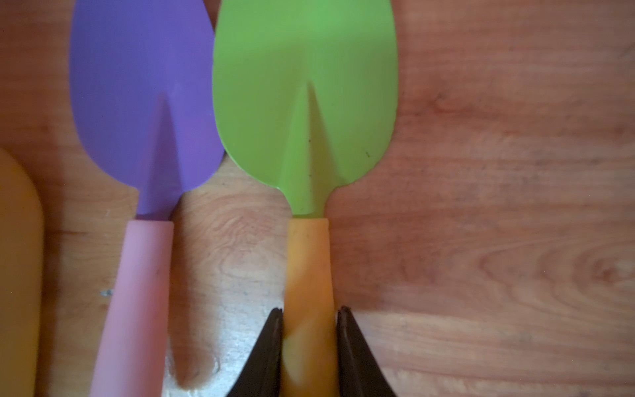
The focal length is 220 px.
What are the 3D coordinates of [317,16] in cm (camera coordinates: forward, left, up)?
(8.9, -0.3, 6.6)

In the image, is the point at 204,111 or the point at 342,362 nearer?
the point at 342,362

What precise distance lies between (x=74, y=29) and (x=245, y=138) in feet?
0.28

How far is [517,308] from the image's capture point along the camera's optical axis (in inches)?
3.66

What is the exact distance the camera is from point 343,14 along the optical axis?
3.49 inches

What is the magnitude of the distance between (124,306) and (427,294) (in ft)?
0.41

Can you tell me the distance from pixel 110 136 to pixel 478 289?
0.17 metres

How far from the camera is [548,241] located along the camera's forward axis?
0.09 m

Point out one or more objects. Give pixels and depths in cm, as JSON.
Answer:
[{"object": "green shovel", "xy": [305, 103], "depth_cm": 9.3}, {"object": "purple shovel", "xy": [144, 103], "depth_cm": 9.8}, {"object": "desk", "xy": [516, 206], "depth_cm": 9.0}]

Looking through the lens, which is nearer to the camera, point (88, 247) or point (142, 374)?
point (142, 374)

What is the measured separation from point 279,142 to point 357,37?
0.05 m

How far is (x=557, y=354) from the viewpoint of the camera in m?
0.09

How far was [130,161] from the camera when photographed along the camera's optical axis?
0.335 ft

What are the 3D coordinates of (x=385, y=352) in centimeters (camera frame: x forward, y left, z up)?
(9.9, -3.3, -6.6)

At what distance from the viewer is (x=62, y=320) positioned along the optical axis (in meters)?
0.12

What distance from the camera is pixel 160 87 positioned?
98 mm

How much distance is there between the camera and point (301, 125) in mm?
93
